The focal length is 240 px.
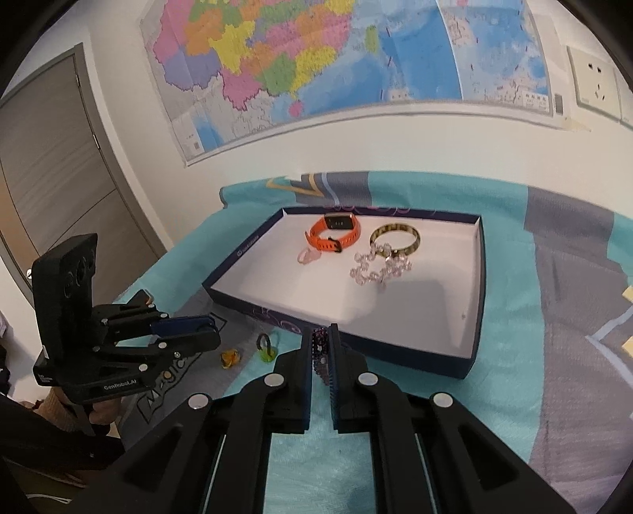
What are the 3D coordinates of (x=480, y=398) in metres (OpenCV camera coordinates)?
(0.116, 0.089, 0.126)

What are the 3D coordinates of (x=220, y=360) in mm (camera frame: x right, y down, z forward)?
(-100, 90, 223)

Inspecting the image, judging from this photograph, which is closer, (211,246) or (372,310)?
(372,310)

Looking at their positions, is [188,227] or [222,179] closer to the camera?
[222,179]

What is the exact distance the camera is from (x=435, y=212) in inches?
10.16

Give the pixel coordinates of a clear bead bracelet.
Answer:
(378,265)

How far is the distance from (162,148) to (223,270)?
750mm

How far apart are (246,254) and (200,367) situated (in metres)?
0.17

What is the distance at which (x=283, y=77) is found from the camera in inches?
12.52

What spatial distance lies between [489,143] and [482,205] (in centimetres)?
9.1

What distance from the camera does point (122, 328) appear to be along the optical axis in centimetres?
16.5

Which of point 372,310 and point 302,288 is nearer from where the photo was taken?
point 372,310

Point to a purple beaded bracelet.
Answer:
(319,352)

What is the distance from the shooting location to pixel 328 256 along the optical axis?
0.30m

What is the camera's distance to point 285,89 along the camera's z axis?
336mm

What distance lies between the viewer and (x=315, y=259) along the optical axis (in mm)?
299

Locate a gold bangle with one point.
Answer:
(395, 236)

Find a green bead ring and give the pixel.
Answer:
[267,348]

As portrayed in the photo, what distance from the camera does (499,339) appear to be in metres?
0.15

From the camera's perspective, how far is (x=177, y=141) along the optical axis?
0.60m

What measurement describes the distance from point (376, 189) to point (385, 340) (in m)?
0.26

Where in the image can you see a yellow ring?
(232, 358)

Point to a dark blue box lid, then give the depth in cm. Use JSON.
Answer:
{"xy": [400, 352], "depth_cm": 15.5}
